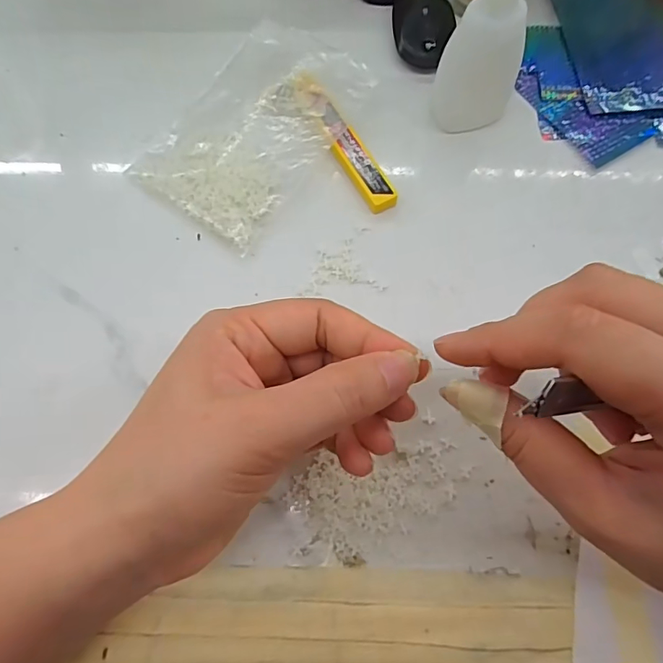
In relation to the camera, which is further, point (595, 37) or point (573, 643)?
point (595, 37)

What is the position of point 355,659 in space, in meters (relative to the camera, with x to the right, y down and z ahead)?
(0.009, 0.127, 0.186)

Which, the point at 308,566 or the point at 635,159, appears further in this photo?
the point at 635,159

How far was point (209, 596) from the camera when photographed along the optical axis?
0.199m

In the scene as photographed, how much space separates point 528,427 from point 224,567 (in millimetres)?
140

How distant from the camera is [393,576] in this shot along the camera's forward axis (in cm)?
20.0

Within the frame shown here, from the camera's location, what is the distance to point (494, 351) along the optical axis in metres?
0.143

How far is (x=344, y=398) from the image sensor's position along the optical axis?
14.6cm

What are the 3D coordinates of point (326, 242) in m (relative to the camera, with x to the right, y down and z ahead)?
(-0.003, -0.047, 0.256)

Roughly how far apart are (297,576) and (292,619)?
0.051ft

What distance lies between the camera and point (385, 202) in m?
0.259

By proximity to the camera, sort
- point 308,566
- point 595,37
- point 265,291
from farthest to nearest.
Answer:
point 595,37 → point 265,291 → point 308,566

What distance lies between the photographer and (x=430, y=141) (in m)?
0.282

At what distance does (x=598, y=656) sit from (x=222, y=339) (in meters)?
0.191

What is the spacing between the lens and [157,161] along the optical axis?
0.271 m

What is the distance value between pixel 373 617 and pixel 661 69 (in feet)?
1.114

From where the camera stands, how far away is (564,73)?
29.1cm

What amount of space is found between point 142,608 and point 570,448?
0.573 feet

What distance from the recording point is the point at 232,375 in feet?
0.530

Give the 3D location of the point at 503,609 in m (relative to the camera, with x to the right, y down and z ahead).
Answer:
(0.069, 0.112, 0.193)

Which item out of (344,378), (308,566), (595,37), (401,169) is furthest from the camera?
(595,37)

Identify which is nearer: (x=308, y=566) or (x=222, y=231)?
(x=308, y=566)

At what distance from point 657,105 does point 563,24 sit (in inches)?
3.16
